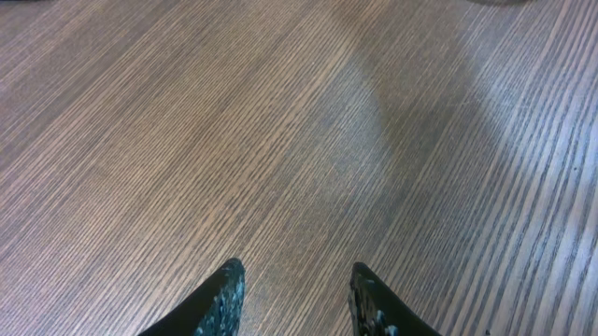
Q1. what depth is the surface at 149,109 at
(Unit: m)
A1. The camera is 0.214 m from the surface at 149,109.

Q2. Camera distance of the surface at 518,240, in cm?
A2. Approximately 17.4 cm.

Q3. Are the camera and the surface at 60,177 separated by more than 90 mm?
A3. Yes

